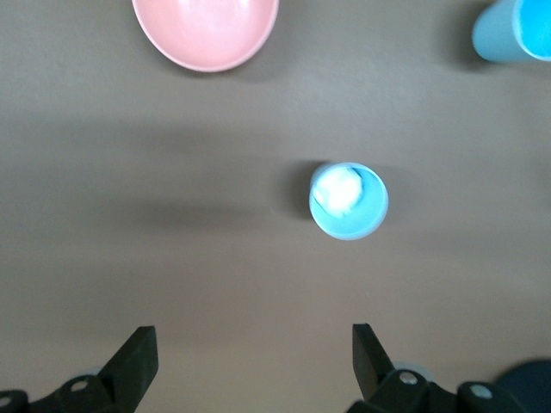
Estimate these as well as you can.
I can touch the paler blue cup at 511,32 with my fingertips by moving 223 mm to the right, 201 mm up and 155 mm forward.
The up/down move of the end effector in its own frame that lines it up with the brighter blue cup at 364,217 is 26 mm up.
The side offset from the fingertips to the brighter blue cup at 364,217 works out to 108 mm to the right.
